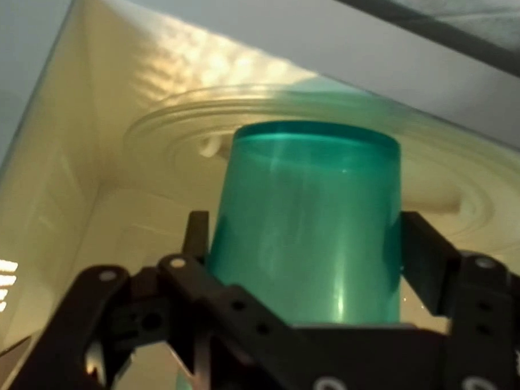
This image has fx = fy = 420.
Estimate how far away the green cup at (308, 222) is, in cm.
15.5
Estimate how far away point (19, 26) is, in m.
0.122
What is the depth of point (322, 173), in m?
0.147
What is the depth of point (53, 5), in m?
0.126
